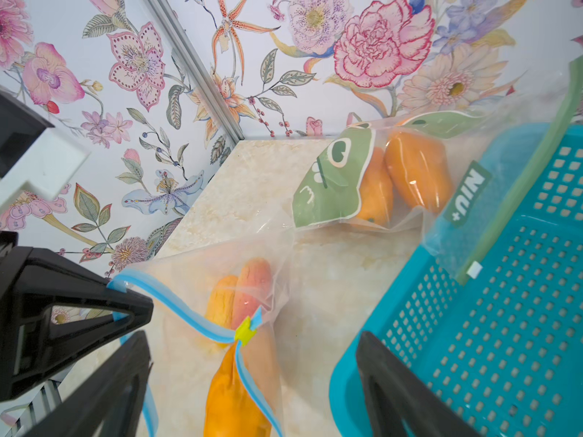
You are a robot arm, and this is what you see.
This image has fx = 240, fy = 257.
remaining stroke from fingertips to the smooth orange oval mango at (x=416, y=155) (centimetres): 23
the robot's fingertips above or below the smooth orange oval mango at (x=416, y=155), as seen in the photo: below
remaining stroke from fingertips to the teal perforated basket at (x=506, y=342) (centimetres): 10
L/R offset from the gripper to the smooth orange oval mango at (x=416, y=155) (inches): right: 7
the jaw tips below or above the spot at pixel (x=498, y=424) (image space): above
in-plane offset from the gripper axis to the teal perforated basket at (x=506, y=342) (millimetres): right: 248, down: 132
